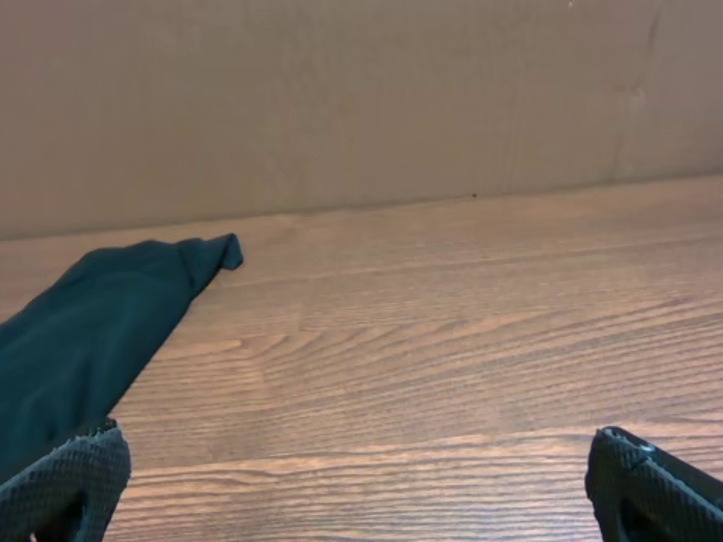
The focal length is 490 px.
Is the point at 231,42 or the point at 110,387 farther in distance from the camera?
the point at 231,42

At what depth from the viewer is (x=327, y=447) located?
30.2cm

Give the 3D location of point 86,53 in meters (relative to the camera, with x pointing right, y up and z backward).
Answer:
(-0.283, 0.224, -0.499)

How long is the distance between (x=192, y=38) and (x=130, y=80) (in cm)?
8.4

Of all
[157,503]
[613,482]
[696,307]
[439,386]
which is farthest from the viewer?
[696,307]

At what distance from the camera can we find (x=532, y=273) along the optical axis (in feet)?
1.50

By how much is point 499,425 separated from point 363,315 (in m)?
0.15

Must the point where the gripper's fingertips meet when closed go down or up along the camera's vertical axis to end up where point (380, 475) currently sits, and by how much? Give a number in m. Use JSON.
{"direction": "down", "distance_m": 0.084}

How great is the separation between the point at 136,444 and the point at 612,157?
602 mm

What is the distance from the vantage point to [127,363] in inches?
14.57

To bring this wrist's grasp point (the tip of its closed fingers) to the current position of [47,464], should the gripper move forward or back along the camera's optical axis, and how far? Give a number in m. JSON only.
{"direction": "back", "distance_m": 0.023}

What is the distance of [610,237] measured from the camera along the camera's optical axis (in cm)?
50.8

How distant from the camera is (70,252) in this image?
22.47 inches

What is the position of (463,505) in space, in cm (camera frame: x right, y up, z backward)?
(5.5, -12.7, -26.3)

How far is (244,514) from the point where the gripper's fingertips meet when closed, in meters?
0.21

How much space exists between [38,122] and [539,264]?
21.99 inches

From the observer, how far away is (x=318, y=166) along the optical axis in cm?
58.8

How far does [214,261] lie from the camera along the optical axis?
50.0 centimetres

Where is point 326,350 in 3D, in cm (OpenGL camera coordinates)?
(-2.8, -6.2, -38.4)

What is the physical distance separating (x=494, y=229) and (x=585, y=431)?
0.28 m

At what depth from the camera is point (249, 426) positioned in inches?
12.65

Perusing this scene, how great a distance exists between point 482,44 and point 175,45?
0.32m

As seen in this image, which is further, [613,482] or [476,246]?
[476,246]

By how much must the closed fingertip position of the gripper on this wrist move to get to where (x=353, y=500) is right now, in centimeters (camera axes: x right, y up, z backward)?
(-0.3, -9.4, -17.5)

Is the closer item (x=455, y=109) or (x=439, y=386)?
(x=439, y=386)

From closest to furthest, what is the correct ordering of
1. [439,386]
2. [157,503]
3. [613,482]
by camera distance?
[613,482] → [157,503] → [439,386]

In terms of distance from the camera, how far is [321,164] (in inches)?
23.10
